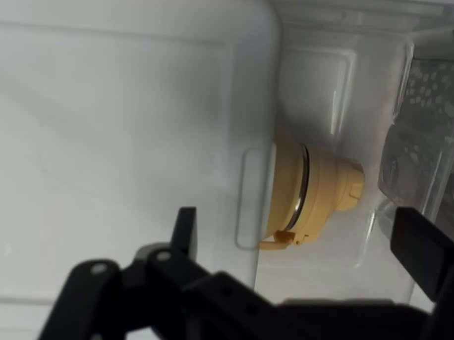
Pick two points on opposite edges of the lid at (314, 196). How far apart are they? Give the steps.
Physical span ~ 7.0 cm
Edge pixels: (308, 242), (321, 150)
Apparent span = sqrt((321 - 308)**2 + (242 - 150)**2) = 93 px
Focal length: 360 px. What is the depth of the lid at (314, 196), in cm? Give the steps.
Distance = focal length * physical span / apparent span = 360 * 7.0 / 93 = 27.1 cm
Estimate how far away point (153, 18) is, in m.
0.160
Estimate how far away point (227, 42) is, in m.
0.164
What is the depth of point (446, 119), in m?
0.238
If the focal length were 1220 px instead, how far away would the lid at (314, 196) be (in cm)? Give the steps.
Distance = focal length * physical span / apparent span = 1220 * 7.0 / 93 = 91.8 cm
